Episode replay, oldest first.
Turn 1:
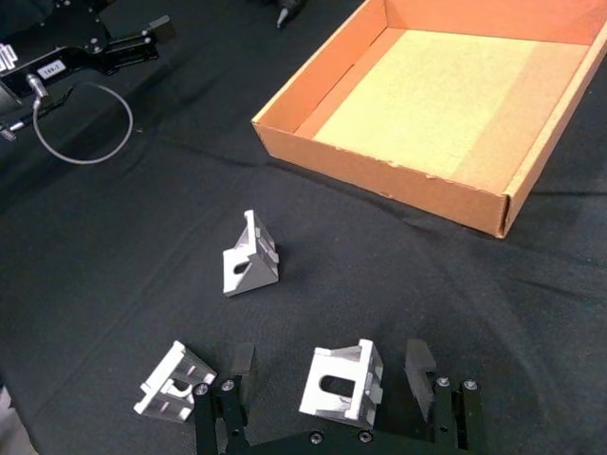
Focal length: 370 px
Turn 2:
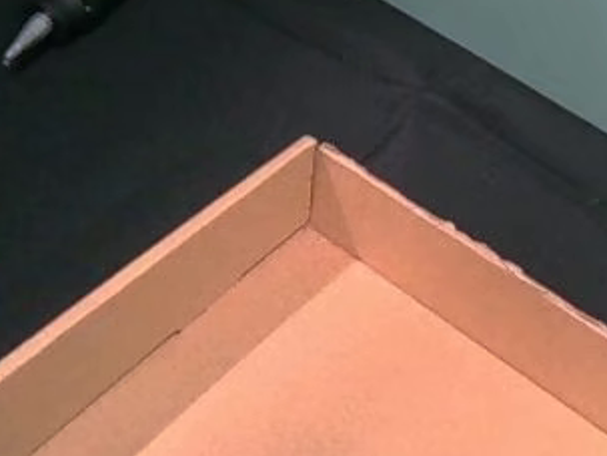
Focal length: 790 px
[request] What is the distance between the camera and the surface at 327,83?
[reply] Around 346 mm.
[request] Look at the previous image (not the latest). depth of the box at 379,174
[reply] That's 249 mm.
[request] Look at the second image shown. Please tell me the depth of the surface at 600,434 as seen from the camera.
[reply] The surface at 600,434 sits about 245 mm away.
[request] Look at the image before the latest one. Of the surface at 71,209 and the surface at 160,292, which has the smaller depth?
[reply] That's the surface at 160,292.
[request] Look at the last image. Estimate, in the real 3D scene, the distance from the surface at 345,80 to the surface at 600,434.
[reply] 183 mm or so.
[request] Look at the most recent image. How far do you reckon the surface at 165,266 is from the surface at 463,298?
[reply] Looks like 97 mm.
